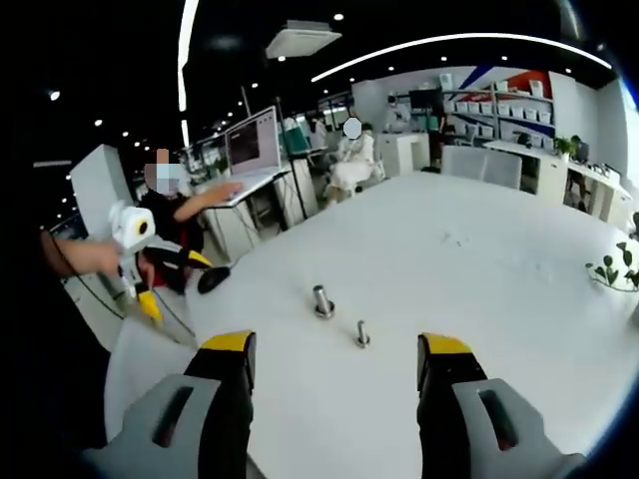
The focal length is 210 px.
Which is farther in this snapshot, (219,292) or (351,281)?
(219,292)

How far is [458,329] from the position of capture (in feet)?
0.892

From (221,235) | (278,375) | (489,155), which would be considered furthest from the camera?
(221,235)

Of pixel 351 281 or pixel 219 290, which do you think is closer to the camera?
pixel 351 281

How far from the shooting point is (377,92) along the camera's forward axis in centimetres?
343.9

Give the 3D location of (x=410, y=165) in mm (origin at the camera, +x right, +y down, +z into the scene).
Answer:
(1434, -1359, 3257)

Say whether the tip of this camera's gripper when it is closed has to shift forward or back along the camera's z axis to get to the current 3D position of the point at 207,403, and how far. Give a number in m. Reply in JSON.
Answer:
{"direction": "back", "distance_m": 0.079}

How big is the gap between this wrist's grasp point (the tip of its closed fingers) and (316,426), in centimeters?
18.7

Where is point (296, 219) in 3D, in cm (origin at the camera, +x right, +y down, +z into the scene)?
(-33.7, -27.6, 227.7)

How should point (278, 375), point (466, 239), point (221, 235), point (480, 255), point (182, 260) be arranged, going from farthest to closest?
point (221, 235) > point (466, 239) > point (480, 255) > point (182, 260) > point (278, 375)

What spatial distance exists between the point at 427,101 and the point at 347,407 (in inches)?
161.66

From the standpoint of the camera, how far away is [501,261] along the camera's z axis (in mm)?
360

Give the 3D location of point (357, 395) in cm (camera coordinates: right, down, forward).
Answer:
(4.1, 20.1, 22.8)

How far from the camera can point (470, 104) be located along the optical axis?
3009 mm

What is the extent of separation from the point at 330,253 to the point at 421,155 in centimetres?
362.9

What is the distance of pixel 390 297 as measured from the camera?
0.369 meters

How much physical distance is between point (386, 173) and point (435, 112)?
4.882ft

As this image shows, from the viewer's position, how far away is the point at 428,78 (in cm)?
308.2

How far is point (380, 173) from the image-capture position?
236.7 centimetres

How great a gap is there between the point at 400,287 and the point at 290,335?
0.734 feet

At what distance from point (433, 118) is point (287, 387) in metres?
3.988

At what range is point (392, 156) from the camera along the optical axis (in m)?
3.060

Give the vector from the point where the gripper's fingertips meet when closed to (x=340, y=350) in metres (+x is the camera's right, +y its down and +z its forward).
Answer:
(0.017, 0.102, 0.172)

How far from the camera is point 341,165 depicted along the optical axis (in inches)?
87.31

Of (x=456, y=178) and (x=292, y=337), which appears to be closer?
(x=292, y=337)

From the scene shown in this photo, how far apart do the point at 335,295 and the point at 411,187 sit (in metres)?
0.665

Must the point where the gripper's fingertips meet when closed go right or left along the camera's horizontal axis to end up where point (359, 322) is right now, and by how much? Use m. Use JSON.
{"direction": "right", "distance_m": 0.042}
